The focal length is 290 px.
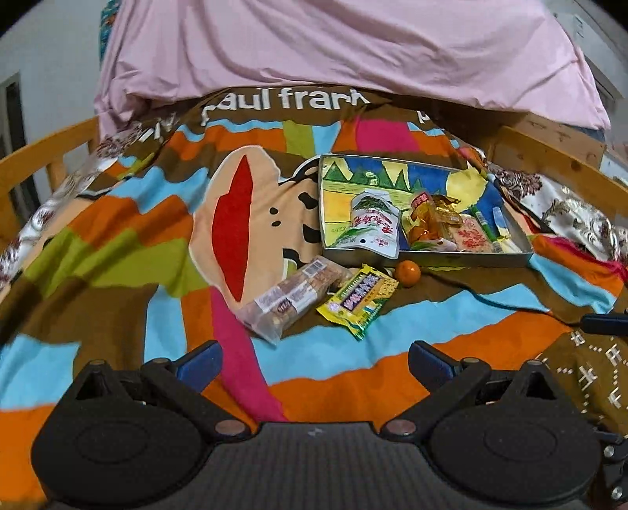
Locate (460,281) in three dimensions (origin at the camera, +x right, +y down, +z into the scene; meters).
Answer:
(0.190, 0.011, 0.350)

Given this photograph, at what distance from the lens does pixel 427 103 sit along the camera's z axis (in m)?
0.716

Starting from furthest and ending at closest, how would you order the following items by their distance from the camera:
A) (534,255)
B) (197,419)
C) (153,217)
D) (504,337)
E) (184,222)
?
(534,255) → (184,222) → (153,217) → (504,337) → (197,419)

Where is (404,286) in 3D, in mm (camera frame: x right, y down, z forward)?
(112, 18, 358)

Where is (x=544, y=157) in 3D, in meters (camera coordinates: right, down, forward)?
(0.572, -0.288, 0.515)

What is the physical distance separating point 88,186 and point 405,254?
0.505 metres

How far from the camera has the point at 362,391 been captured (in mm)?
231

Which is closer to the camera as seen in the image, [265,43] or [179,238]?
[179,238]

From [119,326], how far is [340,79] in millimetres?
698

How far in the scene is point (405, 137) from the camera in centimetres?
56.7

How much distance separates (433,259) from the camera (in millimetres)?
381

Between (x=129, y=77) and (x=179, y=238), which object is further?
(x=129, y=77)

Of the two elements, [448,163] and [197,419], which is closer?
[197,419]

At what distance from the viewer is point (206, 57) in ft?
1.953

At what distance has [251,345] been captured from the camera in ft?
0.833

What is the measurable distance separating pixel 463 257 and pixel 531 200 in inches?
12.40

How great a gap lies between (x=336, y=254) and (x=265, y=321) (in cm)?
15.2

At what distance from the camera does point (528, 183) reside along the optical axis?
19.73 inches

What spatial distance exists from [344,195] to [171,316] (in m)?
0.352

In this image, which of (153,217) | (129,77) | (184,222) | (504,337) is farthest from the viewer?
(129,77)

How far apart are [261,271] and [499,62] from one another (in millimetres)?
809

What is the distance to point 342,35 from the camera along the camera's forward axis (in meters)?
0.557

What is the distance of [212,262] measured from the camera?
34.2cm
